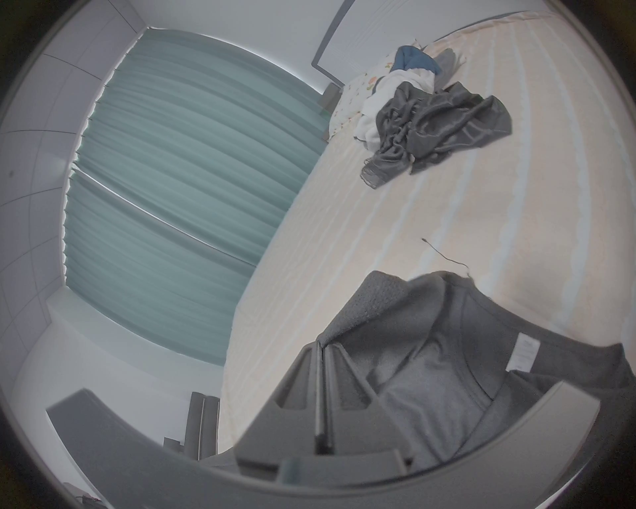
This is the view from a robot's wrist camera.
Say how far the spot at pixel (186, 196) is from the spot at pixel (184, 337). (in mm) 1668 millimeters
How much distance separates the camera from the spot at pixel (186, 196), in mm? 1223 millimeters
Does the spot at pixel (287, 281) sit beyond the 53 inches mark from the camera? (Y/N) N
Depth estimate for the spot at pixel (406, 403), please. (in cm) 11.4 centimeters
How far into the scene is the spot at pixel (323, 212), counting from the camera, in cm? 56.4 centimeters
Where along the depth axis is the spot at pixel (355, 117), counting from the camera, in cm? 73.4 centimeters
